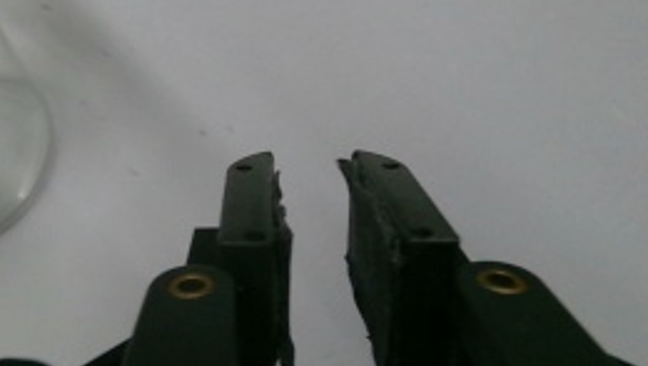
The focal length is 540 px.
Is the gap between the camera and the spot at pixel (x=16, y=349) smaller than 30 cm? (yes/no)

Yes.

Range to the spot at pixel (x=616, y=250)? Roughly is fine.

18 cm.

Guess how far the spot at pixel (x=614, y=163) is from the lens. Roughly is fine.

20 cm.

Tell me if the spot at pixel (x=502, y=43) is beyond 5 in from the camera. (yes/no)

Yes.

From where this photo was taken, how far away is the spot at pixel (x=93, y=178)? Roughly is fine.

18 cm.

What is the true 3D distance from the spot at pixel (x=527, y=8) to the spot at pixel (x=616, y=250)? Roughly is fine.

10 cm.

